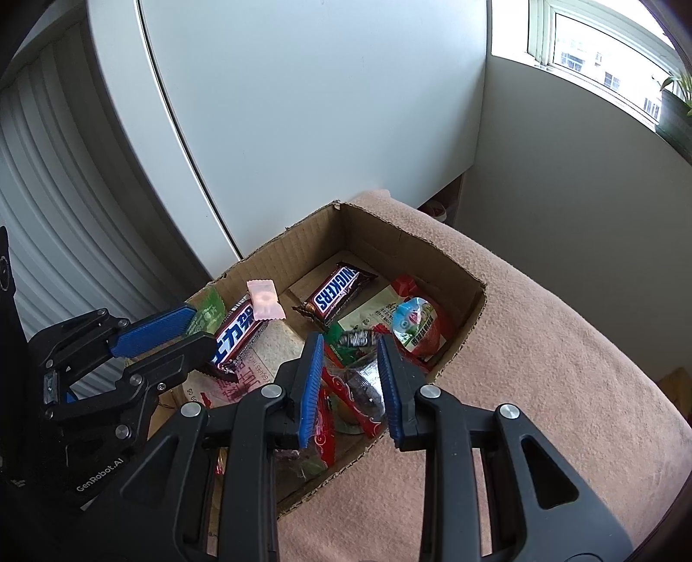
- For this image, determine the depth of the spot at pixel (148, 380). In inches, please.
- 3.5 inches
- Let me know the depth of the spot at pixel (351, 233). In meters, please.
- 0.267 meters
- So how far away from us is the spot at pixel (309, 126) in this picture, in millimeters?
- 253 millimeters
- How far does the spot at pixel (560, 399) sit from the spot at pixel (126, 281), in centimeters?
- 54.6 centimeters
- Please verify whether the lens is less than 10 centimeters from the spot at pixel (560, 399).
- nope
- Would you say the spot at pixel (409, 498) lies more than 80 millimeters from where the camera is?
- yep
